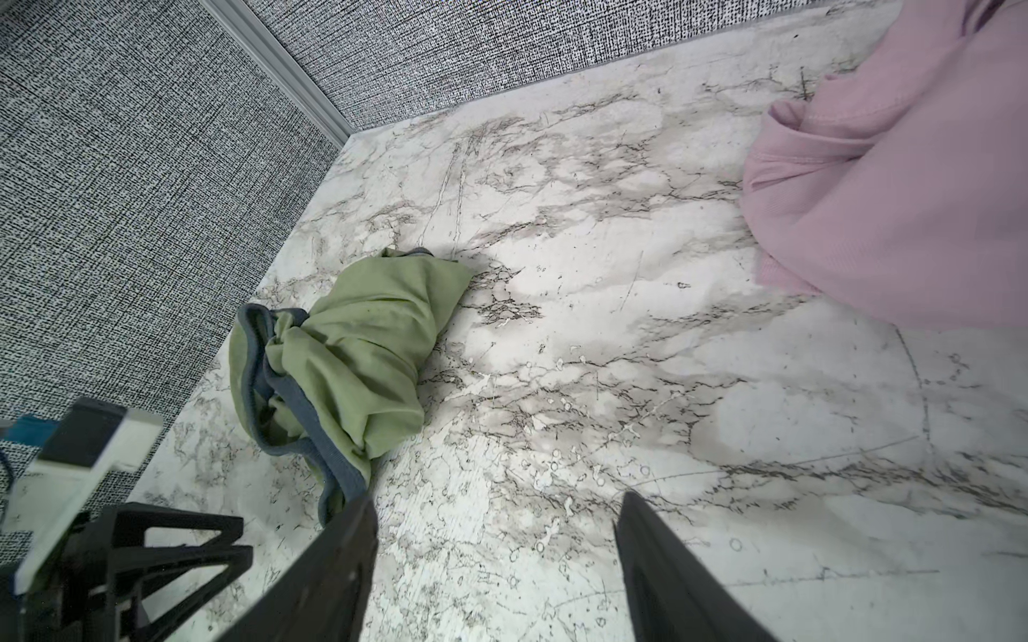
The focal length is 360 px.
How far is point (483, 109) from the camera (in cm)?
52.0
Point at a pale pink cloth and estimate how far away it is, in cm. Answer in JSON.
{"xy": [886, 172], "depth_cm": 17.2}
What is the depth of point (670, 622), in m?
0.070
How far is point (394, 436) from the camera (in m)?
0.295
